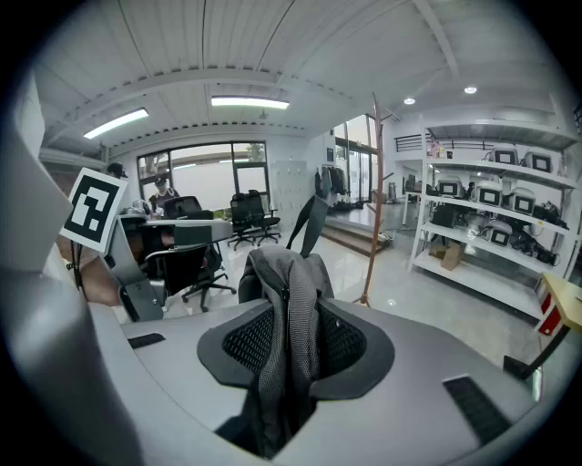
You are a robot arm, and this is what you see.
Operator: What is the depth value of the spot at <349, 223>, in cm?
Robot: 315.5 cm.
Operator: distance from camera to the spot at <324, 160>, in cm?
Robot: 417.7 cm.
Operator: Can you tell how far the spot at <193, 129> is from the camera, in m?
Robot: 2.411 m.
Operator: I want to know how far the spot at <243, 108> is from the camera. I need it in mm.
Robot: 2117 mm.
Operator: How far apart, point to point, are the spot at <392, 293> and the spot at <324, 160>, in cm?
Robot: 427.3 cm.
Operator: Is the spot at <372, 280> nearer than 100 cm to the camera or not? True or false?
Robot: False.
